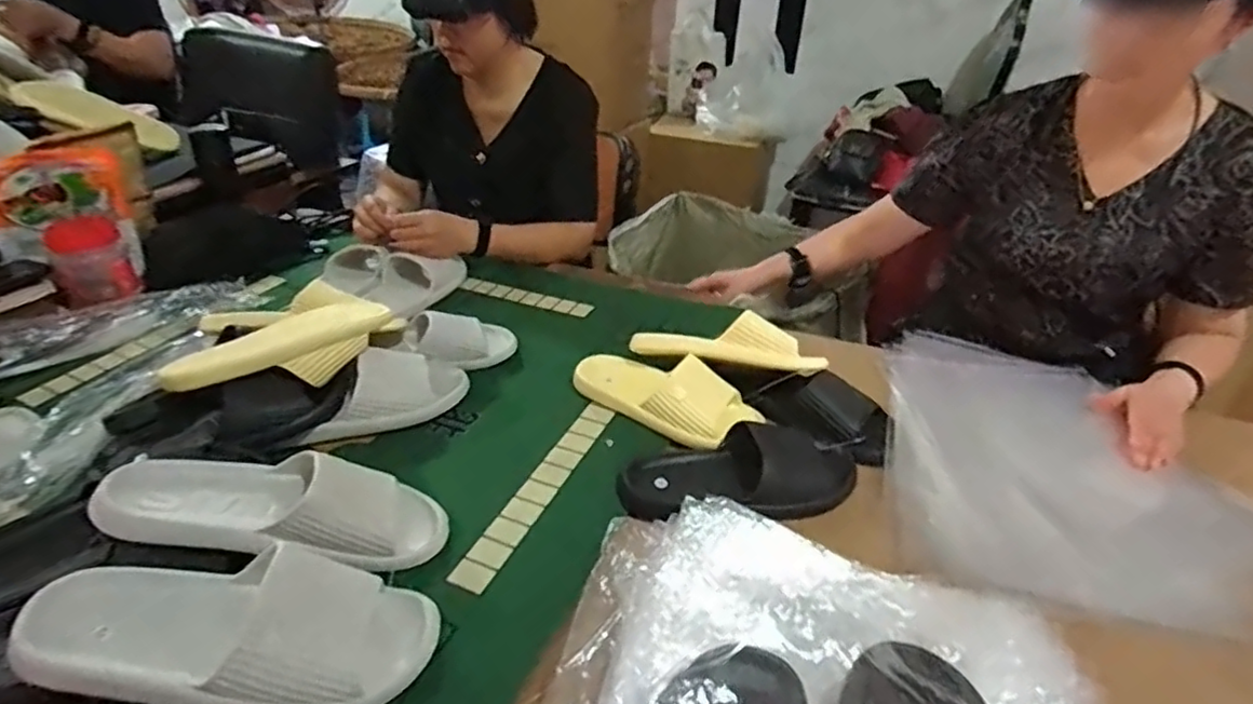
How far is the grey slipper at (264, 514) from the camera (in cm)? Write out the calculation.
Edge pixels: (95, 486), (448, 530)
Physical size across the line of sight ≈ 33.0 cm
Size in the image = √((448 - 95)² + (530 - 486)²) = 356 px
Focal length ≈ 680 px
Depth = focal length × physical size / size in the image = 680 × 33.0 / 356 = 63.0 cm
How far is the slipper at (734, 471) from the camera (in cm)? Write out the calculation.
Edge pixels: (617, 474), (856, 473)
Physical size across the line of sight ≈ 26.6 cm
Size in the image = √((856 - 617)² + (474 - 473)²) = 239 px
Depth = focal length × physical size / size in the image = 680 × 26.6 / 239 = 75.7 cm
